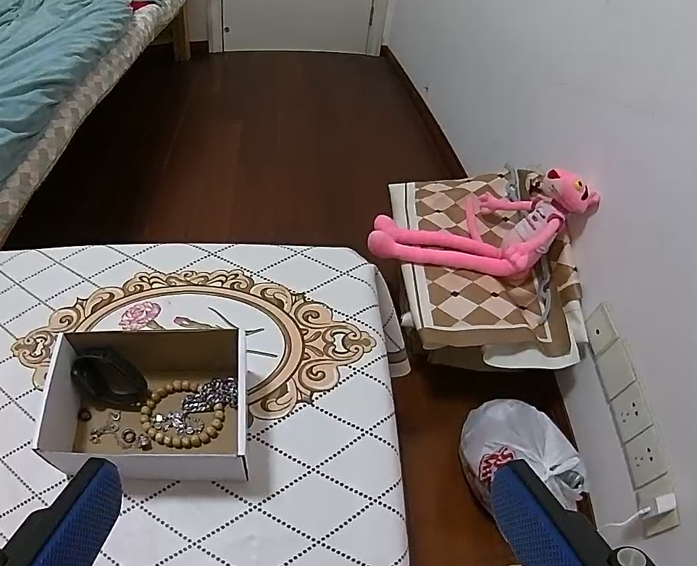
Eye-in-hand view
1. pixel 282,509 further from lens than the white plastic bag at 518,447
no
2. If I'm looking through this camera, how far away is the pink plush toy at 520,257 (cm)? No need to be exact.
Roughly 79 cm from the viewpoint.
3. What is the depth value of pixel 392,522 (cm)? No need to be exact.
Its depth is about 36 cm.
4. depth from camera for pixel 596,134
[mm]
The depth is 773 mm.
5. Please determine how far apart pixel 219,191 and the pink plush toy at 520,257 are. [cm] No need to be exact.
About 94 cm apart.
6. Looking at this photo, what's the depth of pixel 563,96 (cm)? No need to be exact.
It's roughly 87 cm from the lens.
